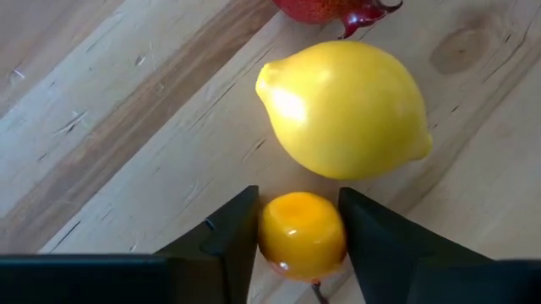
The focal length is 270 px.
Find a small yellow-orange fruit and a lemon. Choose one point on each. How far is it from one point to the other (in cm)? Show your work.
Small yellow-orange fruit: pixel (303, 234), depth ≈ 8.5 cm
Lemon: pixel (345, 110), depth ≈ 7.7 cm
Difference in the image plane ≈ 3.9 cm
Depth difference = 8.5 − 7.7 = 0.8 cm
Distance = √(difference in the image plane² + depth difference²) = √(3.9² + 0.8²) = 4.0 cm
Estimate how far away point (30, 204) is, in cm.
10.0
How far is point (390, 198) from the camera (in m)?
0.115
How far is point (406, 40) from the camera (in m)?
0.113
